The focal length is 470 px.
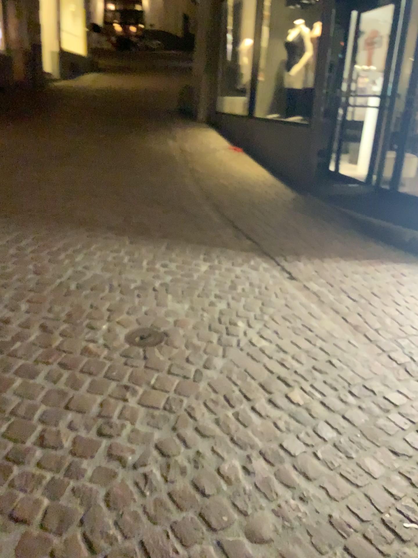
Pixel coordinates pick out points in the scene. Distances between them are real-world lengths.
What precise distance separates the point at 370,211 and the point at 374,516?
364 cm

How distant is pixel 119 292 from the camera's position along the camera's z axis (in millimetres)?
2707

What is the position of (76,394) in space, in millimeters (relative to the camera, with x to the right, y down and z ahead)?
(-524, 482, 1858)

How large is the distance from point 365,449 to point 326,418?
196 millimetres

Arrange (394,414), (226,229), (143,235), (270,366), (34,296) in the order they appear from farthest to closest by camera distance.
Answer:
(226,229), (143,235), (34,296), (270,366), (394,414)

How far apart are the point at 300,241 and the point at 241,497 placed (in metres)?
2.69

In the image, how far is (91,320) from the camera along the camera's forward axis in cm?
238

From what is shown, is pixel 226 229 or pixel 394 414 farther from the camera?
pixel 226 229

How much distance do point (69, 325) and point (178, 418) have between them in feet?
2.65

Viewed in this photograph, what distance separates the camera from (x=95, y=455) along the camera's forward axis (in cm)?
159

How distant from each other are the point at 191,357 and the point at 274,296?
3.12ft

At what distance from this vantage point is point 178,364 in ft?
7.07

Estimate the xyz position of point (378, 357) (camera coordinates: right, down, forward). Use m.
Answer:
(0.91, 0.45, 2.50)

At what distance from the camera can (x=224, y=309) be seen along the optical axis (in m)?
2.72

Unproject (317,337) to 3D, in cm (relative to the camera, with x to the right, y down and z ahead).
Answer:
(61, 36, 259)

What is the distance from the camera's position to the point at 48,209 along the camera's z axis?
381cm

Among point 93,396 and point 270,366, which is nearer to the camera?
point 93,396

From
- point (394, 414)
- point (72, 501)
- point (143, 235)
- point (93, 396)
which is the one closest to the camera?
point (72, 501)

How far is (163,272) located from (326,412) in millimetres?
1446

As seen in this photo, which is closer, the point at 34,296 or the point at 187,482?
the point at 187,482

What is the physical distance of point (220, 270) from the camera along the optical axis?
3246 millimetres

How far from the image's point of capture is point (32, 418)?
67.3 inches

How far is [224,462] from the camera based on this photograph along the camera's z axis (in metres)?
1.66
